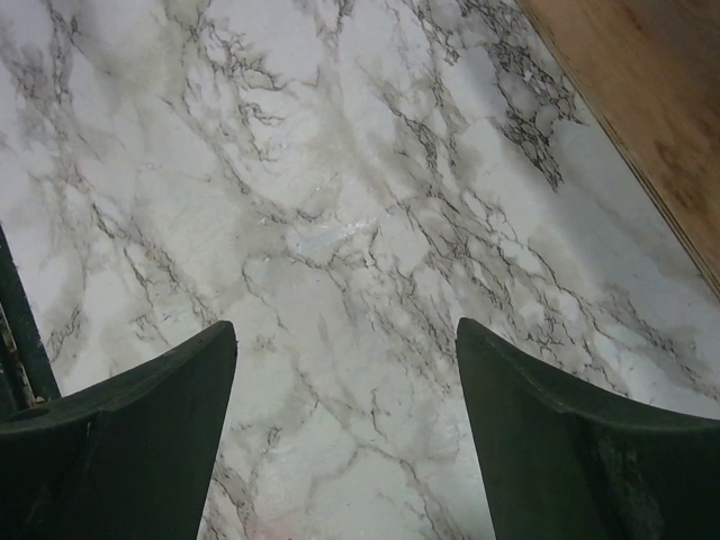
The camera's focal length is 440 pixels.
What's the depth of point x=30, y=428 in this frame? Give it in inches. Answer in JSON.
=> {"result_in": 2.5}
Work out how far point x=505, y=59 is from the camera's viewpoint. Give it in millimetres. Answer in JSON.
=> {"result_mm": 332}
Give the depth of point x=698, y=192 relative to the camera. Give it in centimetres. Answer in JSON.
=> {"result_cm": 30.6}
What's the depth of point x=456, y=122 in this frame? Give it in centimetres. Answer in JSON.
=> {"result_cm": 32.5}
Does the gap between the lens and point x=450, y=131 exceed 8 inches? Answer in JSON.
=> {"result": true}
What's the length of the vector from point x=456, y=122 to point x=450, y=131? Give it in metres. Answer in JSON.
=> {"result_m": 0.008}
